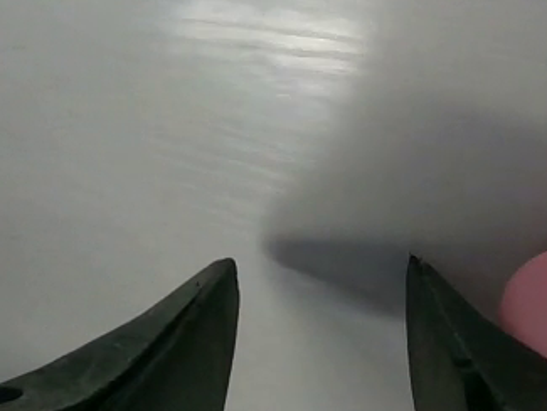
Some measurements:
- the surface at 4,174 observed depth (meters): 0.184
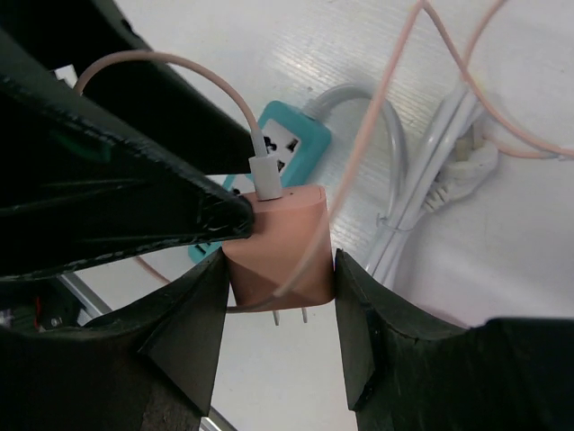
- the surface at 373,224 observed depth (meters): 0.270
